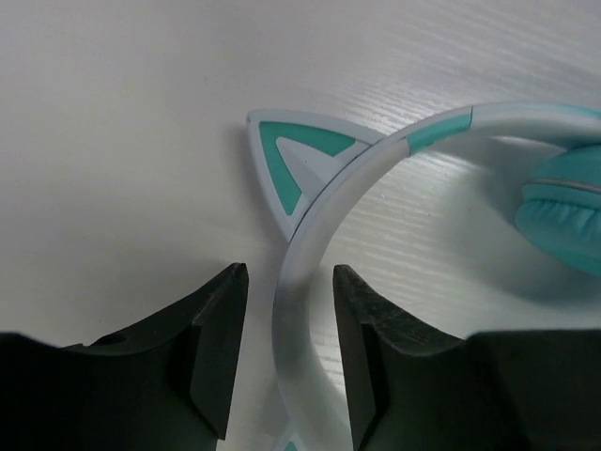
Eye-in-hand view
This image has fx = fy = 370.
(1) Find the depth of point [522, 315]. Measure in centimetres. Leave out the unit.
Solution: 16.9
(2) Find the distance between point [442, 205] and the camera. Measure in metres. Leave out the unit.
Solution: 0.163
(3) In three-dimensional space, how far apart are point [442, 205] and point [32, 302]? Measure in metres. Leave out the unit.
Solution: 0.188
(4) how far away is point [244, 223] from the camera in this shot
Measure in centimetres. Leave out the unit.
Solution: 16.1
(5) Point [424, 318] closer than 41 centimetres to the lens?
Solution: yes
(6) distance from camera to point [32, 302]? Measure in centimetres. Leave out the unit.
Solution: 16.2
